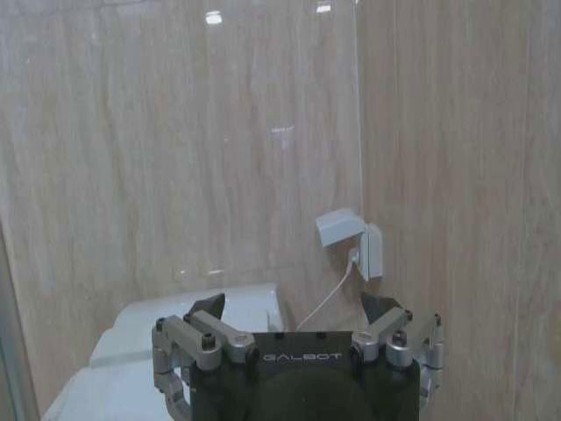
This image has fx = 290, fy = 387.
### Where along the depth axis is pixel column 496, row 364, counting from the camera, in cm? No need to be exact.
Estimated at 37cm.

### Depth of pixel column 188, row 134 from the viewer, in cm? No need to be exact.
Maybe 81cm.

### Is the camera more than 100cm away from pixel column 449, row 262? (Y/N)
N

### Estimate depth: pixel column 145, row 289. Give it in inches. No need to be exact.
That's 34in.

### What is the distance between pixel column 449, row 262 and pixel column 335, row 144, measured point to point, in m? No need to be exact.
Around 0.45m, point to point.

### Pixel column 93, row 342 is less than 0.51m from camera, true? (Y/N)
N

